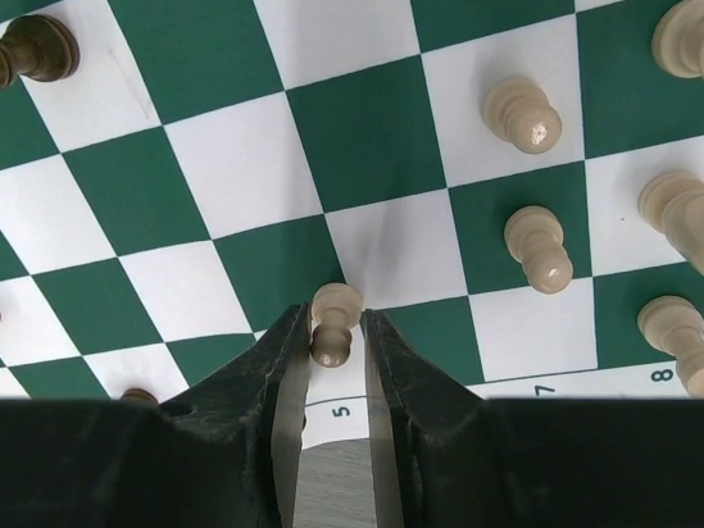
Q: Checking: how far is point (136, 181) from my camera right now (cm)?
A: 15.2 cm.
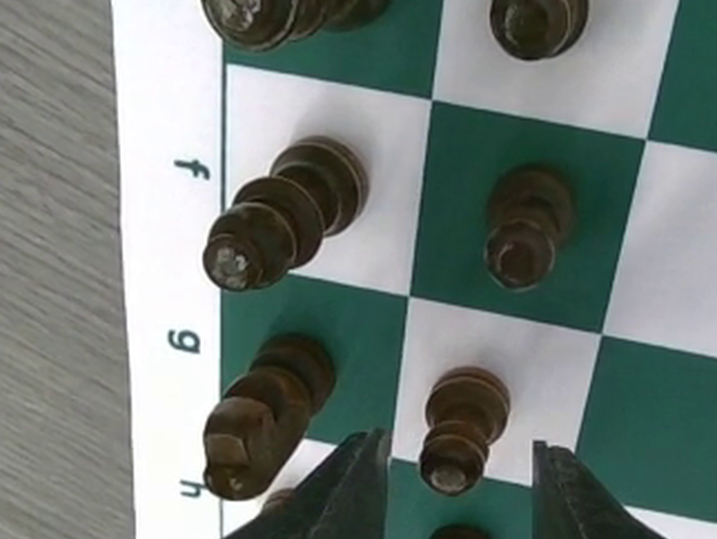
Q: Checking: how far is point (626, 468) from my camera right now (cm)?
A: 16.7 cm.
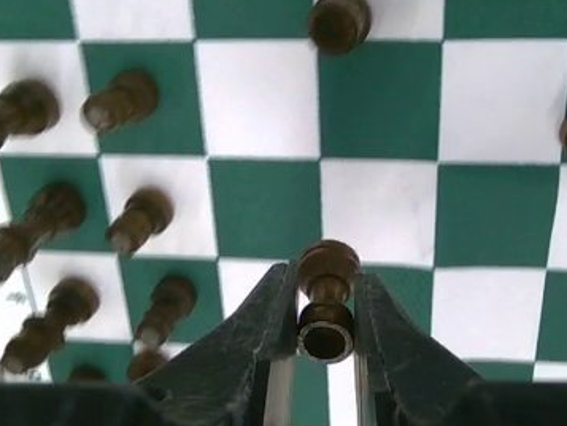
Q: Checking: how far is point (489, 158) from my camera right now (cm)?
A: 18.5 cm.
